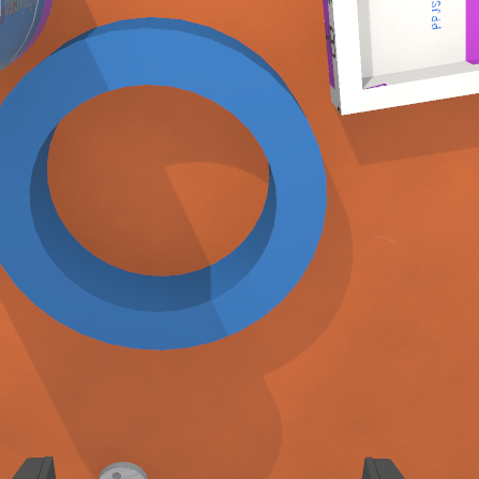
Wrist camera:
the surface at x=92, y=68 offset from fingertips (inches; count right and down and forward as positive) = -1.3, -2.7, +3.1
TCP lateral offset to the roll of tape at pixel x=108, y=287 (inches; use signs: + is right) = -1.4
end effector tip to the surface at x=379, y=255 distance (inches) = 4.7
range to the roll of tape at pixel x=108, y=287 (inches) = 8.6
